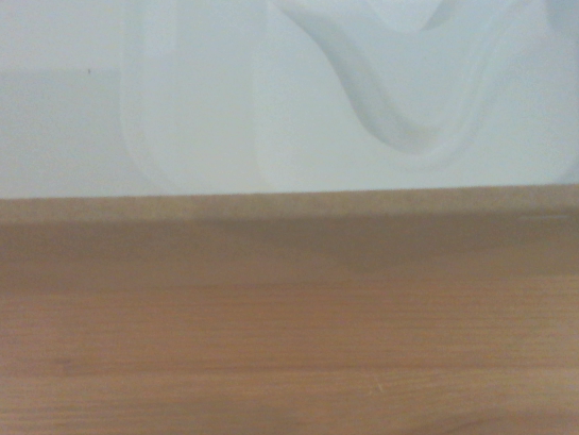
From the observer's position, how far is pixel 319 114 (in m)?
0.26

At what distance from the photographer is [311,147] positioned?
10.20 inches

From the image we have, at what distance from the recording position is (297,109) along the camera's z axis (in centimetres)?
26.1

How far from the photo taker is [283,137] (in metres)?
0.26
